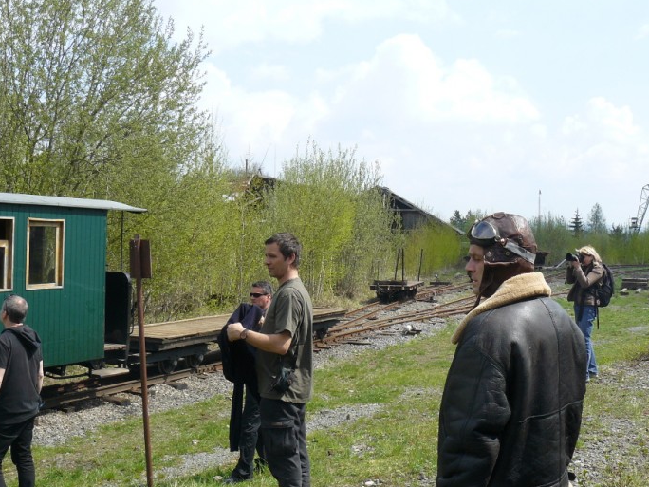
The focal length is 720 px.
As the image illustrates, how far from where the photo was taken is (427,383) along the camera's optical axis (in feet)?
36.0

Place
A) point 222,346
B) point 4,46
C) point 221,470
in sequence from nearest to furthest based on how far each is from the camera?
point 222,346 < point 221,470 < point 4,46

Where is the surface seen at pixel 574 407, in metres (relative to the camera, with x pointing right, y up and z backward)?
(0.96, -0.63, -2.73)

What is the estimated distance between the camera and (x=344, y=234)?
26706 mm

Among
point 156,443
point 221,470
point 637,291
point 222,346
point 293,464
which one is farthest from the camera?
point 637,291

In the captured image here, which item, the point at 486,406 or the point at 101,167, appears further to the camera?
the point at 101,167

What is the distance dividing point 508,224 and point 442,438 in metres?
0.85

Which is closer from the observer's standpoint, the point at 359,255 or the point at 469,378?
the point at 469,378

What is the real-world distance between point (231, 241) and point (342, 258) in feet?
33.4

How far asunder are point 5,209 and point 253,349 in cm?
529

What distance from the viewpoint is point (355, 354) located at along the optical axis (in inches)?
603

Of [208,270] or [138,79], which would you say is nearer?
[138,79]

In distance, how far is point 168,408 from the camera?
10.5 m

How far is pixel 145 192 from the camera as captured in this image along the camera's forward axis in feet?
51.9

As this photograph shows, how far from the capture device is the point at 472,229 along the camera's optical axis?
2827mm

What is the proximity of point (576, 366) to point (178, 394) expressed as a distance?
9.37 m

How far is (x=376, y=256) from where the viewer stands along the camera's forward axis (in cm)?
3197

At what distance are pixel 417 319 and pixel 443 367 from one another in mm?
7791

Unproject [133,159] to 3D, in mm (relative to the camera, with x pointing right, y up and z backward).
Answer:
(-4058, 1771, -15543)

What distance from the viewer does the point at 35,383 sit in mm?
5757

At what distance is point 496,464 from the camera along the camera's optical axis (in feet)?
8.33

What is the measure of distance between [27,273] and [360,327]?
1080cm

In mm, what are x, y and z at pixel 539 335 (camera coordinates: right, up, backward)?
(773, -331, -2579)
